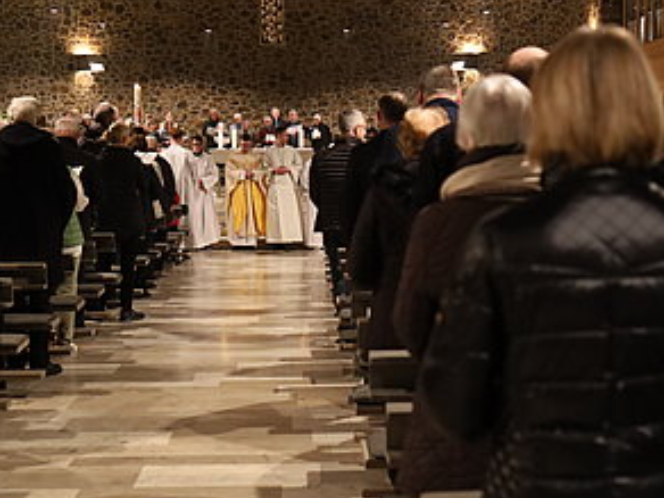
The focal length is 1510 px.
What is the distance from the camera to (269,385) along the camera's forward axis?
8.38 metres

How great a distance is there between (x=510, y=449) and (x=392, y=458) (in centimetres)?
202

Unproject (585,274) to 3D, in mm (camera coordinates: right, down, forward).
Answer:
(337, 33, 1987)

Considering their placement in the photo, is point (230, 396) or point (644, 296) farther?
point (230, 396)

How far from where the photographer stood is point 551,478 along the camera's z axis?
2000mm

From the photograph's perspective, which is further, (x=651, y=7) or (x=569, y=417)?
(x=651, y=7)

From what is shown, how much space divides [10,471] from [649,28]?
43.1 ft

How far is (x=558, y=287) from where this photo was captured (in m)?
1.99

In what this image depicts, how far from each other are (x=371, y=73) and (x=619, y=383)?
76.2ft

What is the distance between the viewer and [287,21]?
25.1m

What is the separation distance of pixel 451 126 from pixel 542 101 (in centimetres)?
225

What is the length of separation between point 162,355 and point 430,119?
15.6 feet

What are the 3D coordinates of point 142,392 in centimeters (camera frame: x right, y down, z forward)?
(-102, 77, 818)

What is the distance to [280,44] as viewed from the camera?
25.1 meters

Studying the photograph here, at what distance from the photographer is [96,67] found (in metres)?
24.6

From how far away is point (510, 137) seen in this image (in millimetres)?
3021

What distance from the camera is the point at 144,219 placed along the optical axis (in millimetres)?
11901

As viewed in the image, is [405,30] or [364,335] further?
[405,30]

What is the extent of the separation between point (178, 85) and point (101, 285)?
47.6ft

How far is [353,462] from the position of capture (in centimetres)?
633

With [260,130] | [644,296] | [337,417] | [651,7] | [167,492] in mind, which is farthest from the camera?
[260,130]

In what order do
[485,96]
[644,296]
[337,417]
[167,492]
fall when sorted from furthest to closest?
[337,417]
[167,492]
[485,96]
[644,296]

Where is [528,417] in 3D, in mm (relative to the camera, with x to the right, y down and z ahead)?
(266, 227, 2020)
